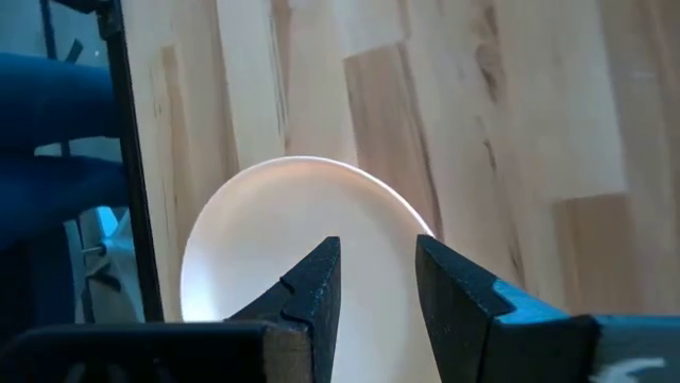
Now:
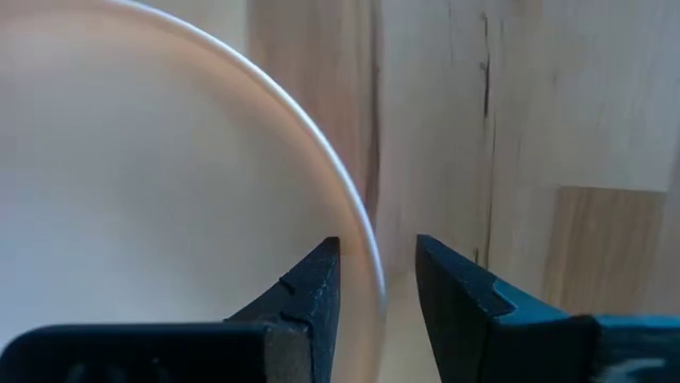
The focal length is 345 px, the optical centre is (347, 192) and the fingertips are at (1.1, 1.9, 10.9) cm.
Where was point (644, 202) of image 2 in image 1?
[615, 203]
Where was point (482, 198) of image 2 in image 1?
[506, 220]
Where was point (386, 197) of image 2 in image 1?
[448, 231]
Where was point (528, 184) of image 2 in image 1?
[532, 202]
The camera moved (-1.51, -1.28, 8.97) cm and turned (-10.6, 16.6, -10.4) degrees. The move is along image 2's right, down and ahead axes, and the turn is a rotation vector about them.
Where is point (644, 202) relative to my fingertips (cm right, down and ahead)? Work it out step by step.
Match in image 1: (615, 203)
Lens distortion: small
Corrected for the turn = (615, 203) rotated by (10.6, -16.6, 10.4) degrees = (481, 175)
Shift in x = 481 - 644 = -163 px
Pixels from centre = 481 - 347 = 134 px
Depth = (focal length × move right - pixels from centre × move ahead) / shift = (345 × (-1.51) - 134 × 8.97) / (-163) = (-520.95 - 1201.98) / (-163) = -1722.93 / (-163) = 10.6 cm
Right of the camera ≈ 9.3 cm
Down from the camera ≈ 0.3 cm
From the fingertips = (right, down, depth) - fingertips = (9.3, 0.3, 10.6) - (1.1, 1.9, 10.9) = (8.2, -1.6, -0.3) cm
Between the fingers? no
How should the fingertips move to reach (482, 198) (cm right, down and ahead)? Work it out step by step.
Match in image 1: (506, 220)
Lens distortion: small
Corrected for the turn = (506, 220) rotated by (10.6, -16.6, 10.4) degrees = (395, 174)
Shift in x = 395 - 482 = -87 px
Pixels from centre = 395 - 347 = 48 px
Depth = (focal length × move right - pixels from centre × move ahead) / shift = (345 × (-1.51) - 48 × 8.97) / (-87) = (-520.95 - 430.56) / (-87) = -951.51 / (-87) = 10.9 cm
Right of the camera = (x - centre x) × depth / focal length = (482 - 347) × 10.9 / 345 = 4.3 cm
Down from the camera = (y - centre y) × depth / focal length = (198 - 192) × 10.9 / 345 = 0.2 cm
From the fingertips = (right, down, depth) - fingertips = (4.3, 0.2, 10.9) - (1.1, 1.9, 10.9) = (3.2, -1.7, 0.0) cm
Between the fingers? maybe
